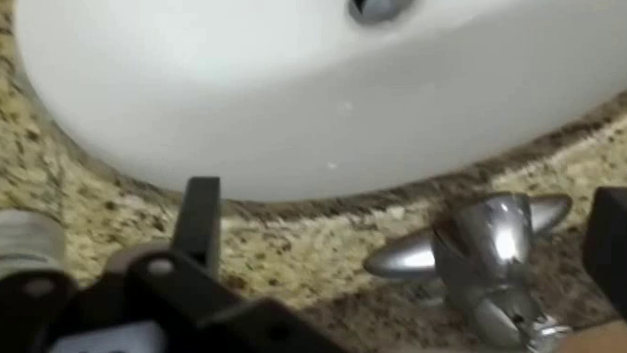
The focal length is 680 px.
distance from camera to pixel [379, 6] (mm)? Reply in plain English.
Judging by eye, pixel [379, 6] is 336 mm from the camera.
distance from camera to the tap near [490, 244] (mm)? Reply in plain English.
Judging by eye, the tap near [490, 244] is 394 mm from the camera.
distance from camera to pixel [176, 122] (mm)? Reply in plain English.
Judging by eye, pixel [176, 122] is 368 mm from the camera.
